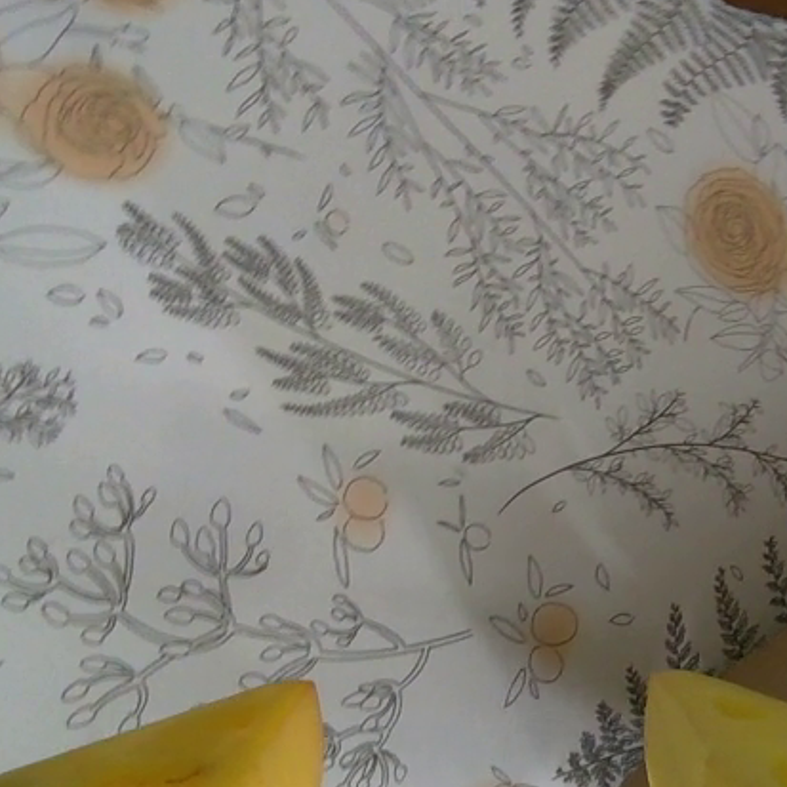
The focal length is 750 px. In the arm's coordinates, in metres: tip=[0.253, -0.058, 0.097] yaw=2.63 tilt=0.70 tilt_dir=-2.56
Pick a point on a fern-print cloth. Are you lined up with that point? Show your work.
Fern-print cloth: at (458, 355)
Where the gripper would land if lowered straight down: (352, 646)
Offset right in the picture: about 0.025 m
Offset up in the picture: about 0.070 m
Picture right, in the arm's axes = (cos(yaw), sin(yaw)) = (cos(2.63), sin(2.63)) = (-0.872, 0.490)
Picture up, in the arm's axes = (-sin(yaw), cos(yaw)) = (-0.490, -0.872)
Move = offset right * picture right + offset up * picture up = 0.025 * (-0.872, 0.490) + 0.070 * (-0.490, -0.872) = (-0.056, -0.049) m
Goal = tip + move = (0.253, -0.058) + (-0.056, -0.049) = (0.197, -0.107) m
Length of the move = sqrt((-0.056)^2 + (-0.049)^2) = 0.074 m
Lined up (within 0.02 m)? 0.074 >= 0.02, so no
